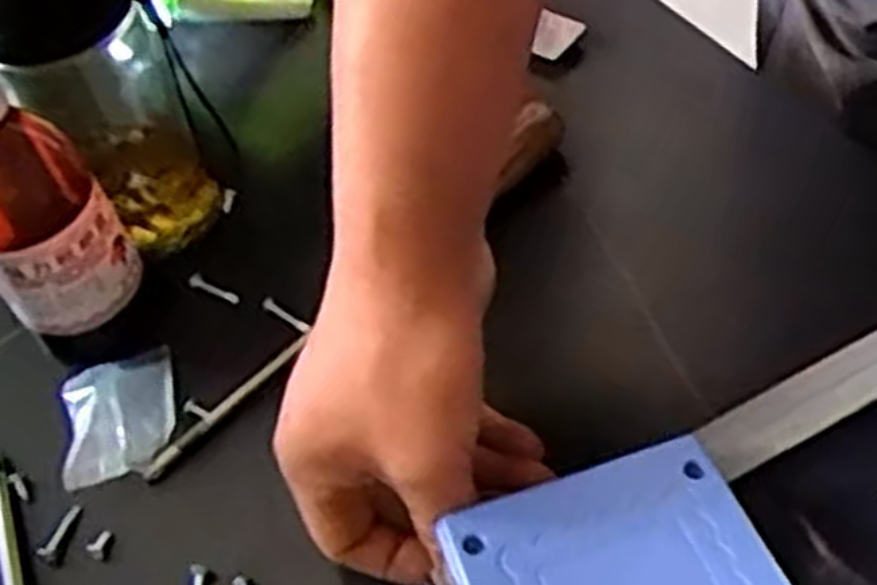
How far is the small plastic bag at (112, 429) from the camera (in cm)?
45.4
